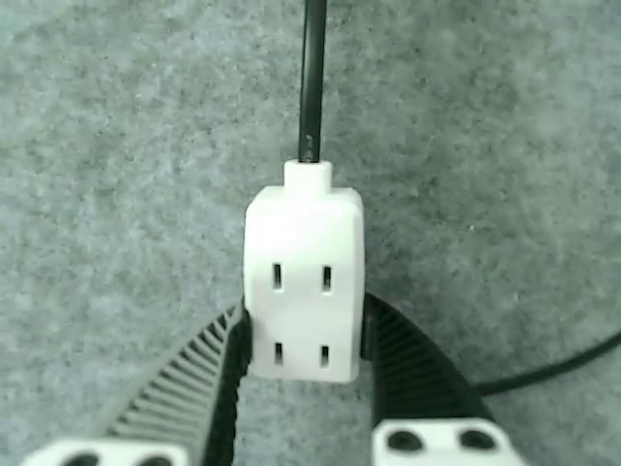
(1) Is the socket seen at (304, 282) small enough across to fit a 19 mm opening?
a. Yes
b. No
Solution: b.
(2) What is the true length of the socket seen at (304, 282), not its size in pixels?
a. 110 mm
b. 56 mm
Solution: b.
